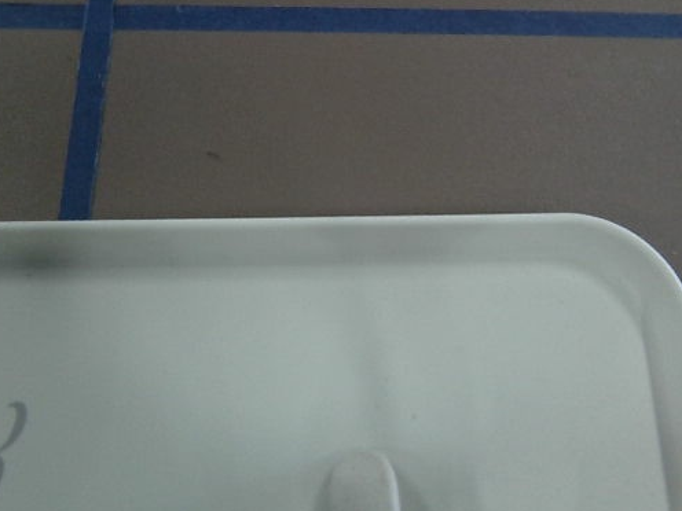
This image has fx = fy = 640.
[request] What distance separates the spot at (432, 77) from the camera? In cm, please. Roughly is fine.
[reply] Approx. 21 centimeters
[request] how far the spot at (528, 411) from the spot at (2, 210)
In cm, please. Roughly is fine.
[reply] Approx. 17 centimeters
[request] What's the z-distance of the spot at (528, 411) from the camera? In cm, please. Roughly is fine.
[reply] Approx. 18 centimeters
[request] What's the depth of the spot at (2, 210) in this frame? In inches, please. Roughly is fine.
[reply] Approx. 8 inches
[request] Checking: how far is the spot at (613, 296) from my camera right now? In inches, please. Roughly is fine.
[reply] Approx. 7 inches
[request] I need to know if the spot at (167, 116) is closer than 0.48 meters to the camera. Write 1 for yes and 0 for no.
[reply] 1
